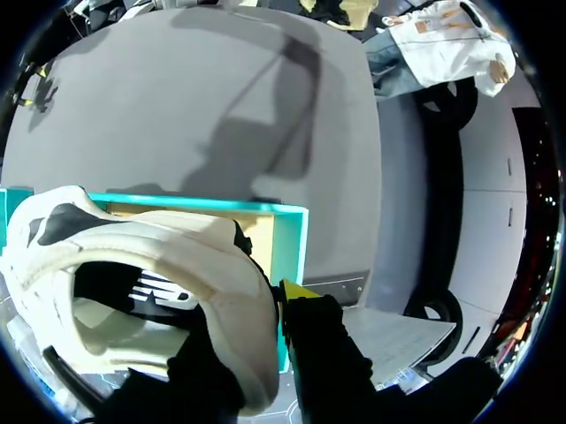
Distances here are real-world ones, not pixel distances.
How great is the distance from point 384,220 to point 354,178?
1.300 m

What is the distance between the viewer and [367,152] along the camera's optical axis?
42.1cm

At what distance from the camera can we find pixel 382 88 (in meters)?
0.792

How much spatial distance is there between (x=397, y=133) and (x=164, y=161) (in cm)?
197.0

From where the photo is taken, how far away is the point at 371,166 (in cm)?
42.7

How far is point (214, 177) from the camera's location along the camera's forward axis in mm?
332

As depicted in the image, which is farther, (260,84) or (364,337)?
(260,84)

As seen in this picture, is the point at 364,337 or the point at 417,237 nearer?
the point at 364,337

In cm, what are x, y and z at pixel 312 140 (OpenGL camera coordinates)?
(7.7, 15.4, -37.9)

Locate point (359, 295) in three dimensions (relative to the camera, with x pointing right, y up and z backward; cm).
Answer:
(22.8, -23.3, -44.6)

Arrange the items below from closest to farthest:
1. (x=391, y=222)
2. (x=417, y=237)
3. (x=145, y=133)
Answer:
(x=145, y=133), (x=391, y=222), (x=417, y=237)

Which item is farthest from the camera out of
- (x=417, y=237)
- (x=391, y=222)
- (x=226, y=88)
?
(x=417, y=237)

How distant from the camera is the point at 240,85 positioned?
0.329 metres

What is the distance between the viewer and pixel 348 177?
1.339 feet

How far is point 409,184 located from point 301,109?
1728 millimetres

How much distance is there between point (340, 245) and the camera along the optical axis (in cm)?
41.4

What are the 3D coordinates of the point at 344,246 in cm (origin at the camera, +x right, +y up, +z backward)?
(15.9, -8.4, -41.8)

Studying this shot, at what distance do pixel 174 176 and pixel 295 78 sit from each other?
347 mm

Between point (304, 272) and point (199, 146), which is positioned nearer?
point (199, 146)

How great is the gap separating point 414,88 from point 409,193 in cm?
118.9

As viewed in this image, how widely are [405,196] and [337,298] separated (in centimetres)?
160.0

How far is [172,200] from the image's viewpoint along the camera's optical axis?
7.39 inches

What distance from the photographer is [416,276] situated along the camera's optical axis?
1.674 metres
